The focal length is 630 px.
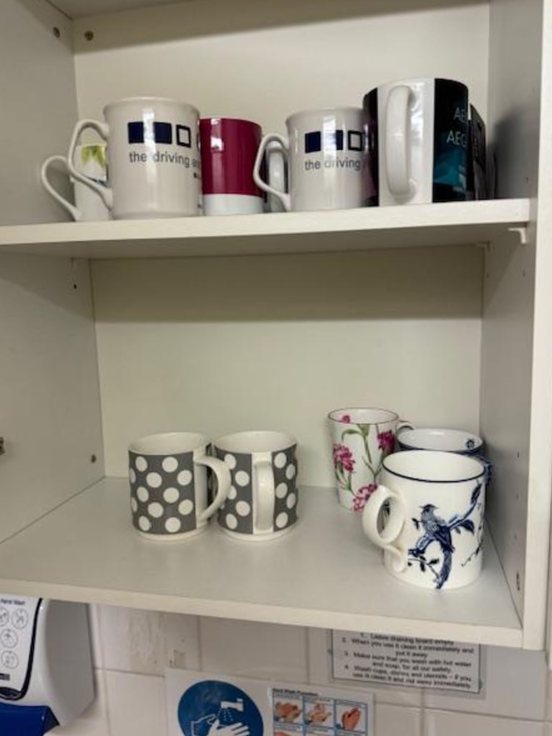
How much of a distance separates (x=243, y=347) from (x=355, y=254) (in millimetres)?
170

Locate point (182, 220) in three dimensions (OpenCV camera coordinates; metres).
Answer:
(-0.08, -0.12, 0.51)

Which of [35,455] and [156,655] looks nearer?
[35,455]

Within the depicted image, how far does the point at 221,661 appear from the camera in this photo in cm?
81

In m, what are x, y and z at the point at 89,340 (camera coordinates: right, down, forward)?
(-0.23, -0.03, 0.78)

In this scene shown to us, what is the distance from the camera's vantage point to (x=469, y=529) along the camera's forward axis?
0.52 metres

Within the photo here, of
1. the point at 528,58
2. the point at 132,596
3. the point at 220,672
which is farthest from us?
the point at 220,672

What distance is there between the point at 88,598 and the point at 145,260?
0.40 m

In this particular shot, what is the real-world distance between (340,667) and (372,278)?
469mm

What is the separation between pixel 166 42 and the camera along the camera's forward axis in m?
0.72

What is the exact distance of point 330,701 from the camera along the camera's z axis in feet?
2.55

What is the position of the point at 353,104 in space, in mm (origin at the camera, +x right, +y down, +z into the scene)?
(83, -284, 683)

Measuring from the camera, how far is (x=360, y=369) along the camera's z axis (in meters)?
0.72

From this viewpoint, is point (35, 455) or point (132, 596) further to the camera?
point (35, 455)

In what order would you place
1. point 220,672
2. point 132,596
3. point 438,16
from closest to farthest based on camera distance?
point 132,596, point 438,16, point 220,672

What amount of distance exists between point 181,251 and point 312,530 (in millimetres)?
326

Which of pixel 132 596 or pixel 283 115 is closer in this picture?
pixel 132 596

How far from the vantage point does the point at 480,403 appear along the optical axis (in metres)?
0.69

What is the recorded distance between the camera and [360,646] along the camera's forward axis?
2.50ft

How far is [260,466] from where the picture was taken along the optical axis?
23.6 inches

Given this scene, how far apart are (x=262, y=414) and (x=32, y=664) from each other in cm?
39

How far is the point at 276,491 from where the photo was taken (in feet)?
2.01

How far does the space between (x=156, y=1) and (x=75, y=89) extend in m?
0.14
